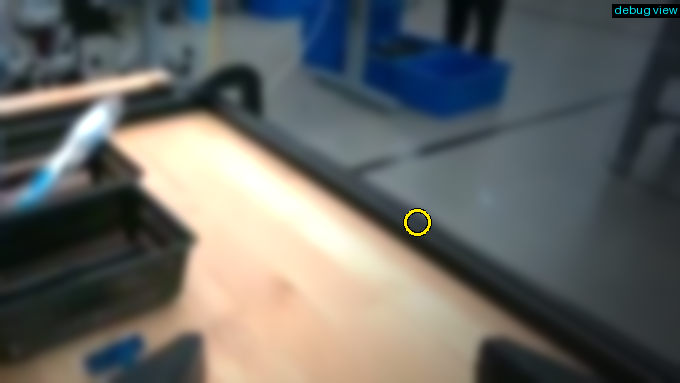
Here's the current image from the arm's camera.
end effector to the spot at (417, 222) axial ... 37.4 cm
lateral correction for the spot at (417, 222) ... Right
